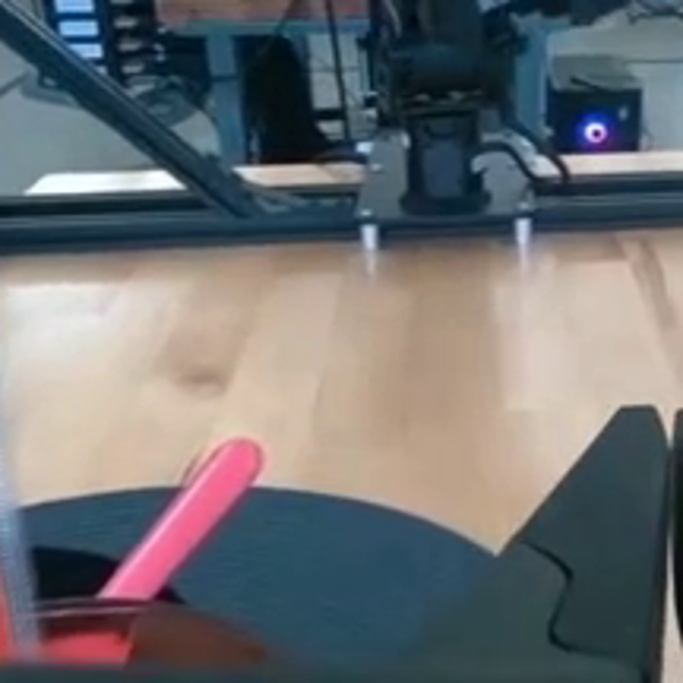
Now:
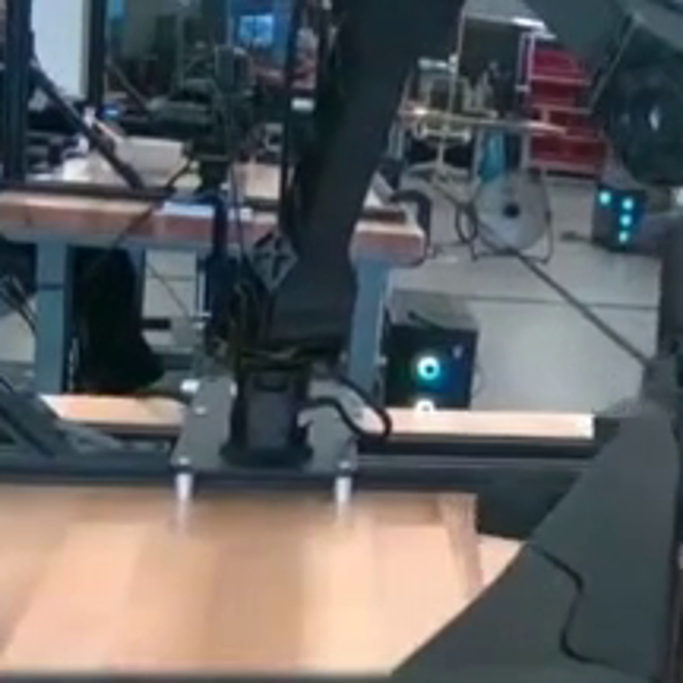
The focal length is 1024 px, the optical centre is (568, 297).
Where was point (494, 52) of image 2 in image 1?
out of view
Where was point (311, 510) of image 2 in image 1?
[494, 252]
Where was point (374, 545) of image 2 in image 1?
[560, 282]
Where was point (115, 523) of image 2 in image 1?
[312, 274]
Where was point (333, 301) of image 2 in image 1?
[495, 39]
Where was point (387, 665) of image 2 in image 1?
[583, 387]
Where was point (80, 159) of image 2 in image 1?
out of view
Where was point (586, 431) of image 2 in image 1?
out of view
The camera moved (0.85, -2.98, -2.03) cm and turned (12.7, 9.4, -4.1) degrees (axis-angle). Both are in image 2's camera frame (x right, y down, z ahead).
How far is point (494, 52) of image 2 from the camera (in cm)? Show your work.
Same point in image 1: out of view, so can't triangulate
Estimated depth ≈ 496.2 cm
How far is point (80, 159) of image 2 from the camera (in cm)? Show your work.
Same point in image 1: out of view, so can't triangulate
Estimated depth ≈ 228.7 cm
